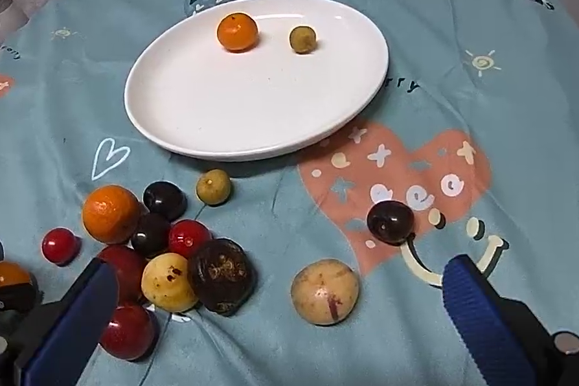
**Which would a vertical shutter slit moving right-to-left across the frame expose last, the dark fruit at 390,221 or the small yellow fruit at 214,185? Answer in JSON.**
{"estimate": "the small yellow fruit"}

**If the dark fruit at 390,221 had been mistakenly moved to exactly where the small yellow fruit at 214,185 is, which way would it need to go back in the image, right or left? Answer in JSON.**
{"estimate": "right"}

